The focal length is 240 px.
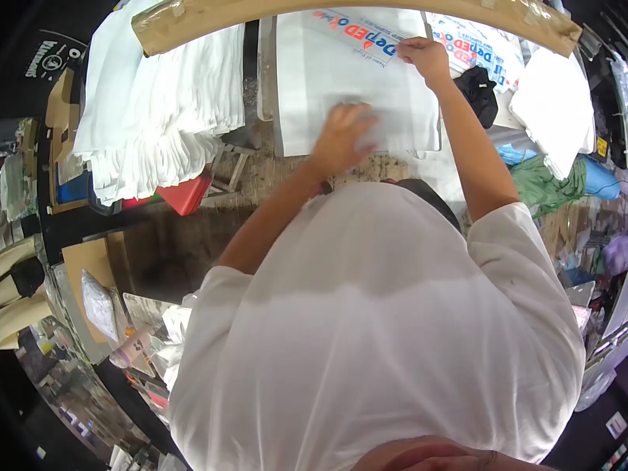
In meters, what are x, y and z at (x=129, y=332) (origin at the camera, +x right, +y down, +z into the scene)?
(-0.843, 0.431, 0.790)

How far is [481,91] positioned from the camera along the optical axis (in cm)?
45.8

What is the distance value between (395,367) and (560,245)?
215.2cm

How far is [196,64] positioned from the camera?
40.4 centimetres

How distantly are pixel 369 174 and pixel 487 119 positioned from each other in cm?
81.2

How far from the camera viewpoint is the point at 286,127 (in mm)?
491

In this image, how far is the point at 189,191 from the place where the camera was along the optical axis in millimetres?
864

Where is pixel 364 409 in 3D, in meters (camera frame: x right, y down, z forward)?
(0.032, 0.123, 0.136)

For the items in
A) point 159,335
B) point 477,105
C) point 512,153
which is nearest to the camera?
point 477,105

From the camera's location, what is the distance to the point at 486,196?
273 mm

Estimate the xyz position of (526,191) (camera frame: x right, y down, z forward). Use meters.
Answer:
(1.358, -0.279, 1.101)

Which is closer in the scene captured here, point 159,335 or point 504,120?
point 504,120

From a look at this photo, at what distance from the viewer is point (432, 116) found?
42.9 centimetres

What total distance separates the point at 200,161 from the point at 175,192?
397 millimetres

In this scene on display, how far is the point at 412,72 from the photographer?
41.0 centimetres

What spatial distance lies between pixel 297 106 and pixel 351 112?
0.143 metres

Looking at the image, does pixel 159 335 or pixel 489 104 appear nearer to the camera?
pixel 489 104

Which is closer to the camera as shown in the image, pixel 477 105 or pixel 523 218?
pixel 523 218

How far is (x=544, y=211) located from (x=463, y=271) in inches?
66.30

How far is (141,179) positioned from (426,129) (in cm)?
64.3

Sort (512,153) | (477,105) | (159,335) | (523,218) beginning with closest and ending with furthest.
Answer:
(523,218), (477,105), (159,335), (512,153)

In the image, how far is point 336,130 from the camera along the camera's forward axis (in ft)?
1.314

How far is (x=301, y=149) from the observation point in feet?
1.660
